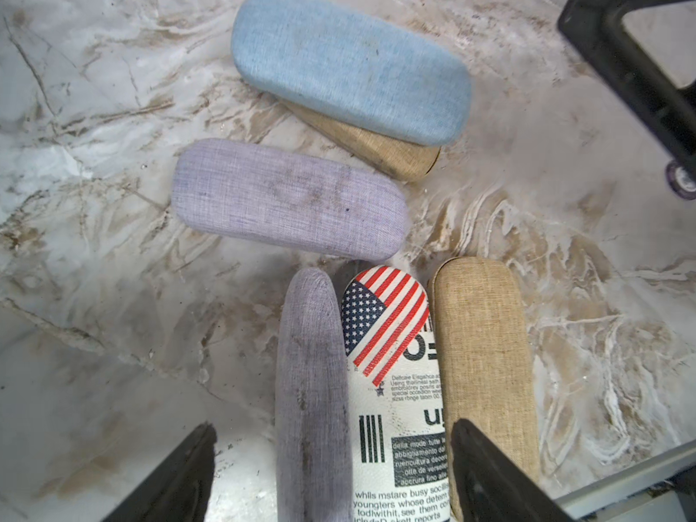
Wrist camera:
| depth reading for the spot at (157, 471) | 6.8 centimeters. |
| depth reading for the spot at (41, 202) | 18.6 centimeters. |
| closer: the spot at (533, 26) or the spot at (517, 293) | The spot at (517, 293). |
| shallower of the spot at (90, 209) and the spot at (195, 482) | The spot at (195, 482). |
